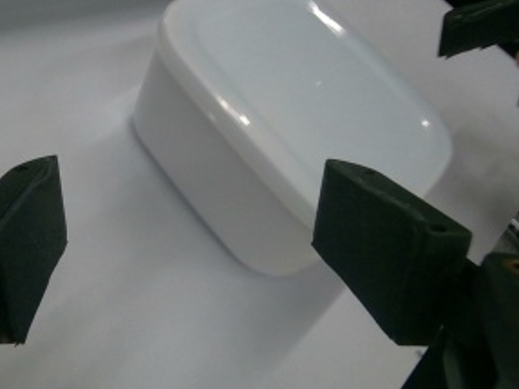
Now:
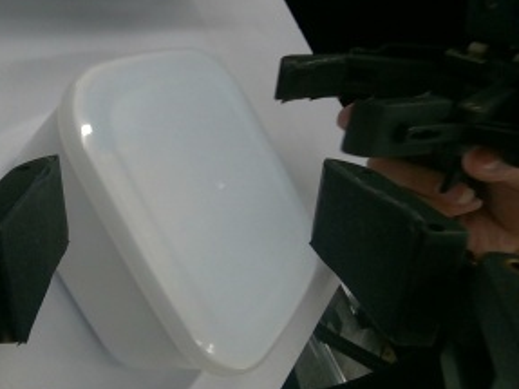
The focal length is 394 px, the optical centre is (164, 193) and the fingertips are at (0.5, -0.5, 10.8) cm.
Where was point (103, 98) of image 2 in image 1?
[191, 21]
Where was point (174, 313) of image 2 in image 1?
[289, 184]
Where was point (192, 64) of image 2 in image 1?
out of view
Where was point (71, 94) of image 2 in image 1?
[163, 24]
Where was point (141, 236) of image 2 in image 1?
[244, 120]
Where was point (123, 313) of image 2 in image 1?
[246, 213]
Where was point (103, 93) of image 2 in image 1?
[191, 18]
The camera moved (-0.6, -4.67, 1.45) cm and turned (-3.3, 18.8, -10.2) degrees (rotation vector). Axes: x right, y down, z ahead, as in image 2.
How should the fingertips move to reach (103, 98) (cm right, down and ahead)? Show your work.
Same point in image 1: (191, 21)
Lens distortion: small
Without the rotation = (191, 21) rotated by (3.3, -18.8, 10.2) degrees = (93, -14)
Shift in y = -14 − 98 = -112 px
Pixels from centre = -14 − 193 = -207 px
Depth = (focal length × move down − pixels from centre × move ahead) / shift = (394 × (-4.67) − (-207) × 1.45) / (-112) = (-1839.98 − (-300.15)) / (-112) = -1539.83 / (-112) = 13.7 cm
Right of the camera = (x − centre x) × depth / focal length = (103 − 164) × 13.7 / 394 = -2.1 cm
Down from the camera = (y − centre y) × depth / focal length = (98 − 193) × 13.7 / 394 = -3.3 cm
Offset = (right, down, depth) − fingertips = (-2.1, -3.3, 13.7) − (0.5, -0.5, 10.8) = (-2.6, -2.8, 2.9) cm
Between the fingers? no
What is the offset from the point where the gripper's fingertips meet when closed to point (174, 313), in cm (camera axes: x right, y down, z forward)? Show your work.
Same point in image 1: (289, 184)
Lens distortion: small
Without the rotation = (289, 184) rotated by (3.3, -18.8, 10.2) degrees = (158, 172)
Shift in y = 172 − 313 = -141 px
Pixels from centre = 172 − 193 = -21 px
Depth = (focal length × move down − pixels from centre × move ahead) / shift = (394 × (-4.67) − (-21) × 1.45) / (-141) = (-1839.98 − (-30.45)) / (-141) = -1809.53 / (-141) = 12.8 cm
Right of the camera = (x − centre x) × depth / focal length = (174 − 164) × 12.8 / 394 = 0.3 cm
Down from the camera = (y − centre y) × depth / focal length = (313 − 193) × 12.8 / 394 = 3.9 cm
Offset = (right, down, depth) − fingertips = (0.3, 3.9, 12.8) − (0.5, -0.5, 10.8) = (-0.2, 4.4, 2.0) cm
Between the fingers? no
